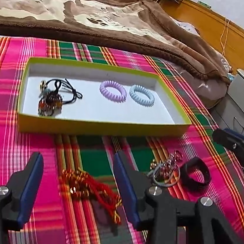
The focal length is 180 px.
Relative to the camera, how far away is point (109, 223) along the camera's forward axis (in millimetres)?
175

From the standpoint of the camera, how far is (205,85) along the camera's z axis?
2.773 feet

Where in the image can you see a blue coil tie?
[142,95]

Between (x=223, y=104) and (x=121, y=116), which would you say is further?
(x=223, y=104)

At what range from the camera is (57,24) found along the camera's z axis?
0.522 m

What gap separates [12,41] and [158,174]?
41.8 cm

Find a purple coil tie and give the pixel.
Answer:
(113, 90)

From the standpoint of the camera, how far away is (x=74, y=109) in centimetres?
26.8

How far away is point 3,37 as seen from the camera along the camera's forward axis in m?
0.343

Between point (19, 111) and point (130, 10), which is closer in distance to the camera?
point (19, 111)

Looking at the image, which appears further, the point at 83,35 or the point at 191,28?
the point at 191,28

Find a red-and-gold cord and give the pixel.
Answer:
(89, 186)

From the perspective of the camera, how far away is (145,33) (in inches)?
40.54

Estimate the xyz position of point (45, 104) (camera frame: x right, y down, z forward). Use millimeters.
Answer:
(-107, -23, 235)

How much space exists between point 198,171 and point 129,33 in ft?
2.547

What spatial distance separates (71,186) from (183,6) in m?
2.057

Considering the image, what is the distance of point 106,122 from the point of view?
22.9 cm

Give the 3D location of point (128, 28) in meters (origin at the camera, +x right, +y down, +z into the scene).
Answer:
(0.070, -0.582, 1.036)

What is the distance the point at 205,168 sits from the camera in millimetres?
281

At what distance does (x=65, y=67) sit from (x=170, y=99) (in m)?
0.216
